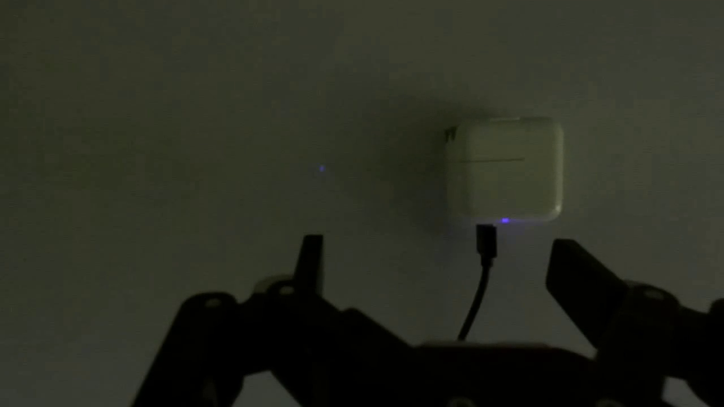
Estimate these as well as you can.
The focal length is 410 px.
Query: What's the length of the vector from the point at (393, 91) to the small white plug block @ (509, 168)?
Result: Approximately 0.072m.
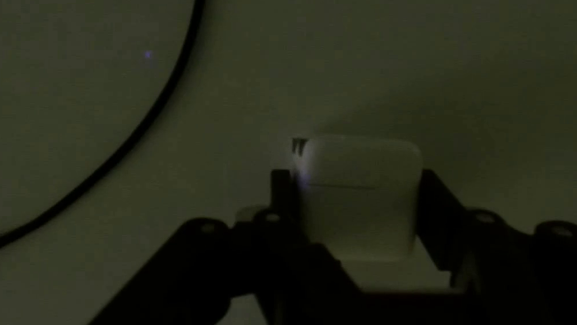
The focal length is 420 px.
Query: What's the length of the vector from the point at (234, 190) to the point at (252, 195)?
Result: Approximately 0.008m.
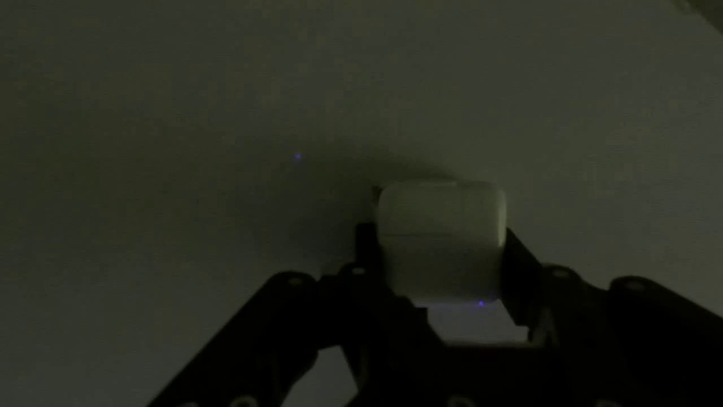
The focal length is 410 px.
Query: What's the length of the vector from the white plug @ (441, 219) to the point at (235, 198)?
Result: Approximately 0.086m.
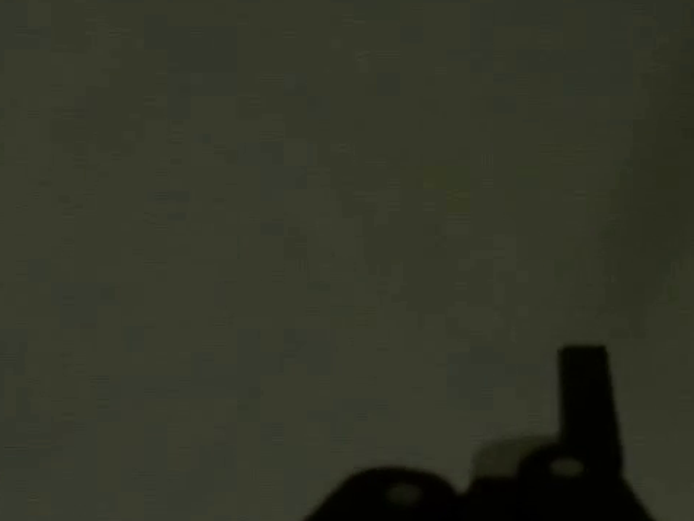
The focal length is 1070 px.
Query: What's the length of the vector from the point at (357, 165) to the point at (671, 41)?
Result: Approximately 0.054m.
